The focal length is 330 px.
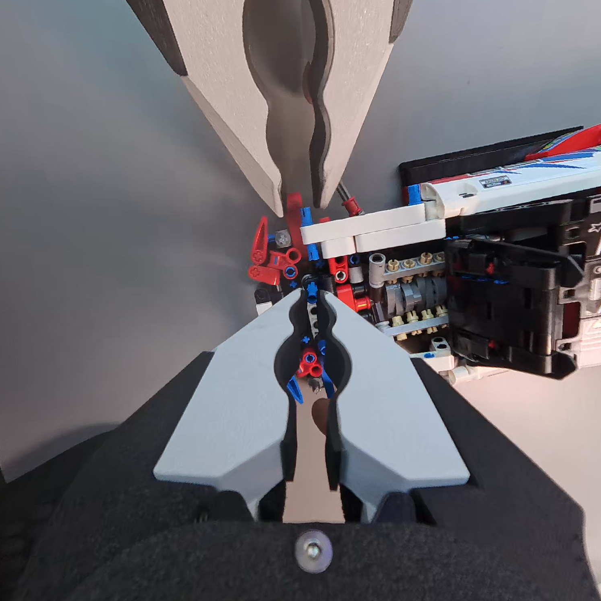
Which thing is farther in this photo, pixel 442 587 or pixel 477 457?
pixel 477 457

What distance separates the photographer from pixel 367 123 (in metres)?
0.170

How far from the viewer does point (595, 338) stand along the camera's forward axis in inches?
5.14

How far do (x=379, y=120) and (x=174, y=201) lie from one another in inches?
4.42

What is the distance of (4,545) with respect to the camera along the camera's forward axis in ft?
0.650

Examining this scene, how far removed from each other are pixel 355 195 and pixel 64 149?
0.143m

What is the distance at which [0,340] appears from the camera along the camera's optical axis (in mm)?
186

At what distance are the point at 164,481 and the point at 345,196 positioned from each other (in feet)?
0.460

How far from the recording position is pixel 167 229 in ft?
0.583

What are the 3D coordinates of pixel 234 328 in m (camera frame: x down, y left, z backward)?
(0.017, 0.038, -0.194)

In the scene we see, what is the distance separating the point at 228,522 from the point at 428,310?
0.462 ft

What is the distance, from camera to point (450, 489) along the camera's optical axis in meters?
0.058

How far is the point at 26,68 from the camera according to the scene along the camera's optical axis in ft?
0.516

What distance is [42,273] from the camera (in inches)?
7.05

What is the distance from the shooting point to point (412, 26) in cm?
16.1

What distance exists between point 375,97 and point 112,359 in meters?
0.201

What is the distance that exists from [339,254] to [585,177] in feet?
0.356

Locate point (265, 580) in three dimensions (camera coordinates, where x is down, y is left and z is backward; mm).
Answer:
(40, 5, -44)

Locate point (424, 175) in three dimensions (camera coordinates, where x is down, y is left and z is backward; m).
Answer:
(-0.064, -0.065, -0.171)
